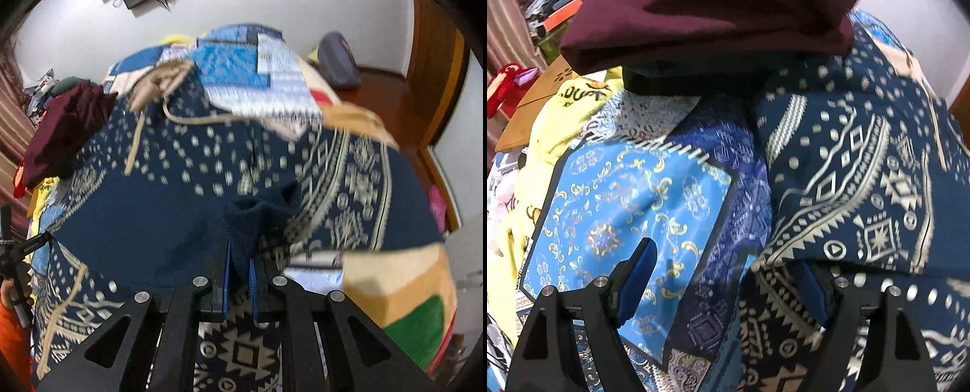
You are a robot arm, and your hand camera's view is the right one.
**Question:** Tell me the distance from the camera to the patchwork quilt at (627, 206). In centimetres, please.
**Answer:** 15.9 cm

**Question:** please estimate depth for point (694, 345)
In centimetres, please.
**Answer:** 13.0 cm

**Question:** What's the distance to point (779, 234) from the camera position, in centimetres?
**Answer:** 12.9 cm

**Question:** Need the closer of point (827, 299) and point (857, 223) to the camera.
**Answer:** Point (827, 299)

**Question:** How far apart are point (608, 169) and the patchwork quilt at (627, 206) in real space, point to point, in centimetres?
**Answer:** 4.9 cm

**Question:** Point (647, 333) is how far from the camera, in centimetres?
**Answer:** 13.2 cm

**Question:** What depth does the camera see point (608, 169) at, in centimetres?
**Answer:** 17.2 cm

**Question:** Distance between point (781, 116) and point (779, 234) please
In centimetres, please.
**Answer:** 10.5 cm

